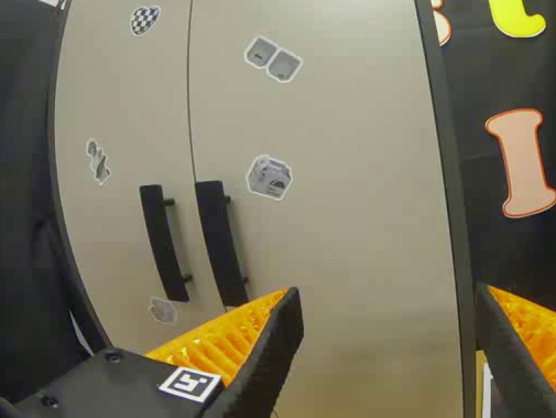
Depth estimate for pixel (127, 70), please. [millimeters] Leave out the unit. 397
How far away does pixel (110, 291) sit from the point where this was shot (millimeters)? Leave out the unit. 462
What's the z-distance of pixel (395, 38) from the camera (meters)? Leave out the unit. 0.284
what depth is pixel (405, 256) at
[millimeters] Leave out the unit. 319
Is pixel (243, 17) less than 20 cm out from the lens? no
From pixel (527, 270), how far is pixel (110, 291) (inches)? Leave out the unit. 37.4
